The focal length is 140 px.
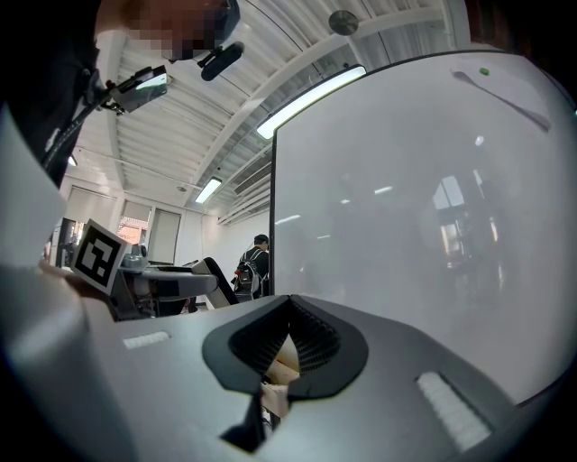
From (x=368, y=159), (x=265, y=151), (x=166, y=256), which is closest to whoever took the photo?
(x=368, y=159)

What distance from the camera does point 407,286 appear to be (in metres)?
0.162

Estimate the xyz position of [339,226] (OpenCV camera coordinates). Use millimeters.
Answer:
(95, -4, 256)

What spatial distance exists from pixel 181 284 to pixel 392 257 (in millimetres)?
297

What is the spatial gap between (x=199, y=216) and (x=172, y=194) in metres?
1.159

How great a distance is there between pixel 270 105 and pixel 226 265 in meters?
4.113

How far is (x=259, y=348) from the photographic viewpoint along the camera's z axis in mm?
68

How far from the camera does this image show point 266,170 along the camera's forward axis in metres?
2.143

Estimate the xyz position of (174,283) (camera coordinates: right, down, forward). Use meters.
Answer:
(-0.133, 0.064, 0.122)

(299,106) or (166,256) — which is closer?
(299,106)

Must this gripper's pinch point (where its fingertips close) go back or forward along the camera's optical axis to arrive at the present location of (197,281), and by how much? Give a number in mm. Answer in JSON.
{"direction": "forward", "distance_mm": 38}

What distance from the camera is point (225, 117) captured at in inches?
53.17

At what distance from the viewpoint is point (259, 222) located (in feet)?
10.848

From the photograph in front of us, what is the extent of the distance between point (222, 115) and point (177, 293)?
202.8 centimetres

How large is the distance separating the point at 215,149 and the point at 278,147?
69.75 inches

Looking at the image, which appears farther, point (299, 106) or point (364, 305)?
point (299, 106)

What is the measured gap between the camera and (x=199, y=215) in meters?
3.867

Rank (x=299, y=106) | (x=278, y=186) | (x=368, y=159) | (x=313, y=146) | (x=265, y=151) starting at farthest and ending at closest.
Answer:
(x=265, y=151) → (x=299, y=106) → (x=278, y=186) → (x=313, y=146) → (x=368, y=159)

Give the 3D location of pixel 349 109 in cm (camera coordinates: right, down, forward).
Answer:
(15.7, -31.6, 27.9)

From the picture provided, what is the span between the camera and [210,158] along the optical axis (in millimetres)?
1784

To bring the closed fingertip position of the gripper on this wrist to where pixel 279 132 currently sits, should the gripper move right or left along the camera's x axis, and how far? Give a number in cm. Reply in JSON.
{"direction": "left", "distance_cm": 3.4}

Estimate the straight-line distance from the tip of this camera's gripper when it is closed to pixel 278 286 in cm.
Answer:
23.9

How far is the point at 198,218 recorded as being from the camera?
3.832m

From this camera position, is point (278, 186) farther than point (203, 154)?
No

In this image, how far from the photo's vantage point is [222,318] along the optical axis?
0.213 feet

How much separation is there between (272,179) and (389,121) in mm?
353

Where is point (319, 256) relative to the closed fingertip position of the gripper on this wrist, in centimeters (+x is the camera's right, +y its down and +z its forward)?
(6.6, 0.6, 16.5)
